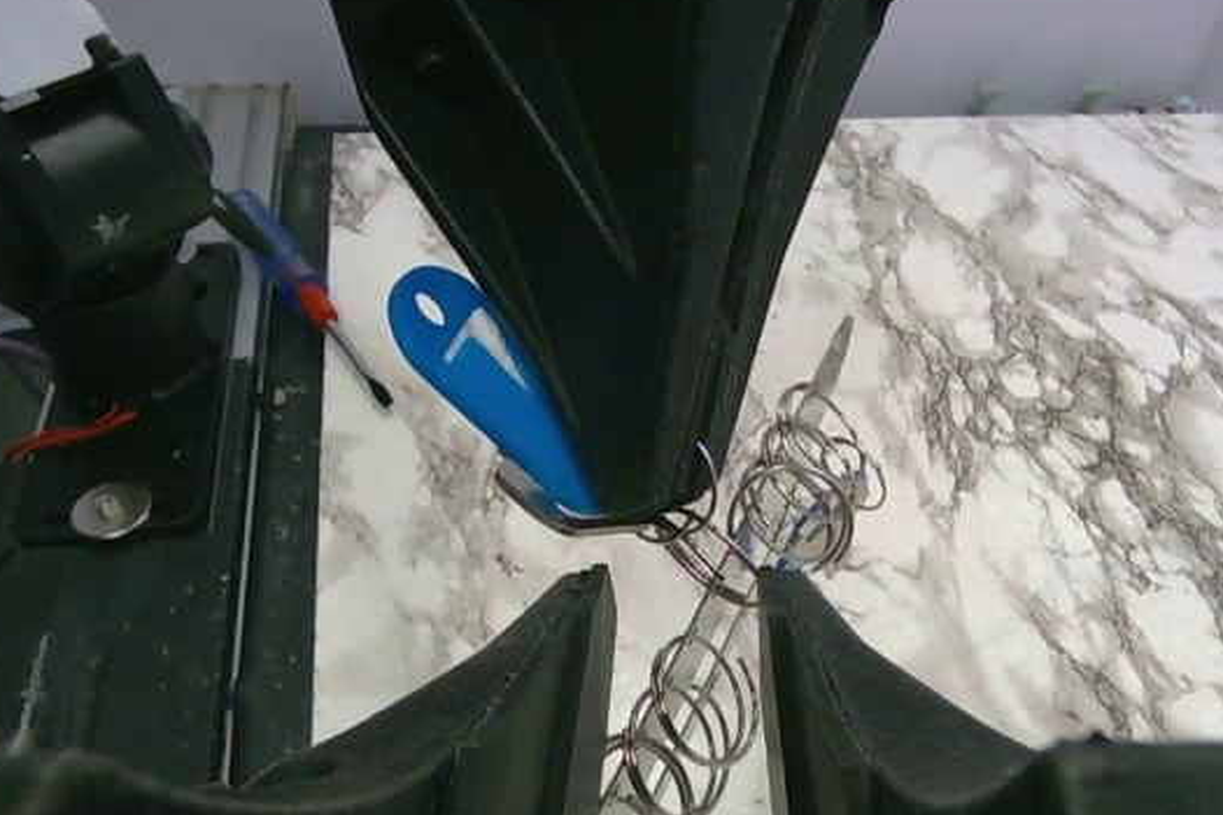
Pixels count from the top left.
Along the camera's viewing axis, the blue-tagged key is 5 inches out.
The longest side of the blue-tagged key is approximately 2 inches.
